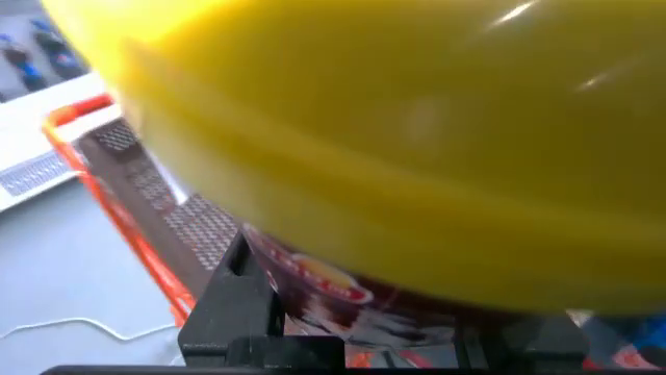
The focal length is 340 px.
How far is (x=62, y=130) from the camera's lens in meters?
0.592

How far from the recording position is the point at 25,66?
1347mm
